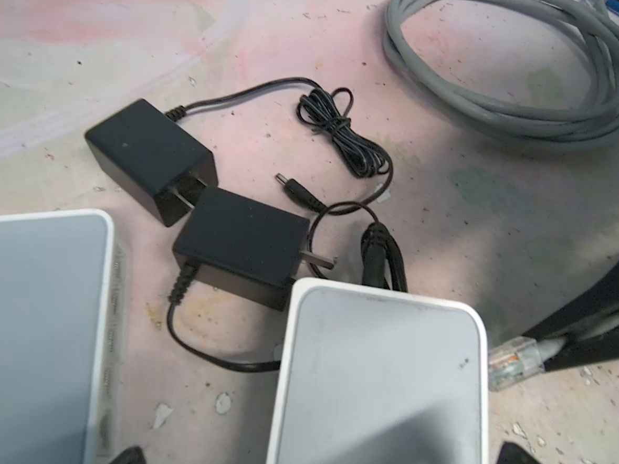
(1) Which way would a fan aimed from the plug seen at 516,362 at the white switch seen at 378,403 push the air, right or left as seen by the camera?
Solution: Left
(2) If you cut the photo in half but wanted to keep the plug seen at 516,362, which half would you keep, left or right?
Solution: Right
